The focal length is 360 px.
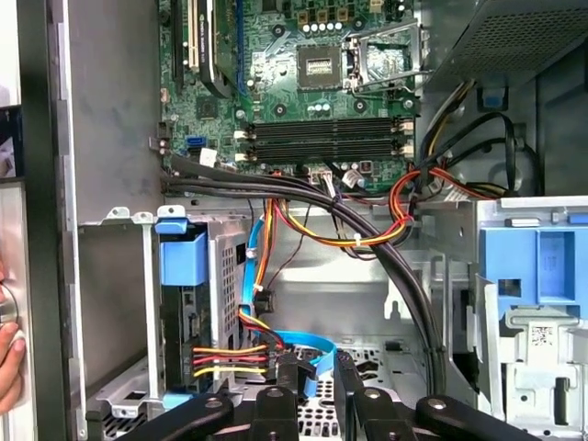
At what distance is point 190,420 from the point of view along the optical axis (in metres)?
0.089

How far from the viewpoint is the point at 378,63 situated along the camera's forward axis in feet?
1.080

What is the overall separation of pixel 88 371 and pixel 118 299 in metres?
0.060

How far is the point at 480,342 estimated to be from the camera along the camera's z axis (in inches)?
7.05

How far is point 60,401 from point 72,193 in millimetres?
122

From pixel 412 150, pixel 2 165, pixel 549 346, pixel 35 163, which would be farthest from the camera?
pixel 2 165

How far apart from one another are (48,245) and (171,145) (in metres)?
0.178

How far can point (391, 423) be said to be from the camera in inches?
3.45

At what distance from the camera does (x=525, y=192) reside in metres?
0.325

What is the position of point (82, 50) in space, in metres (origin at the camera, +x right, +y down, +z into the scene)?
(-0.150, -0.123, 0.254)

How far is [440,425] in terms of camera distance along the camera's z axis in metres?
0.094

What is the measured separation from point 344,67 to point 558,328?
0.265 meters

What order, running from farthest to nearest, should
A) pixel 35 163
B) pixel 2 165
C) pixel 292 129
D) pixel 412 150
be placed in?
pixel 2 165
pixel 292 129
pixel 412 150
pixel 35 163

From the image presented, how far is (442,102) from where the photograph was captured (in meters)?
0.335

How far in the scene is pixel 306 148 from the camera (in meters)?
0.337

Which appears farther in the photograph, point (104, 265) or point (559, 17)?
point (104, 265)

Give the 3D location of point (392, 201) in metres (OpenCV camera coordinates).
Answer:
(0.082, -0.019, 0.301)

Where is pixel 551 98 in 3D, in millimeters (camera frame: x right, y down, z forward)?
(217, -106, 303)

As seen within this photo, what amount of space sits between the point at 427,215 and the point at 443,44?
132 mm

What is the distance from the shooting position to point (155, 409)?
224mm

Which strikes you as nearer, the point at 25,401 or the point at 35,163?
the point at 35,163

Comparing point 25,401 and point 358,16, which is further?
point 25,401

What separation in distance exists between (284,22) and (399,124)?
0.147 metres
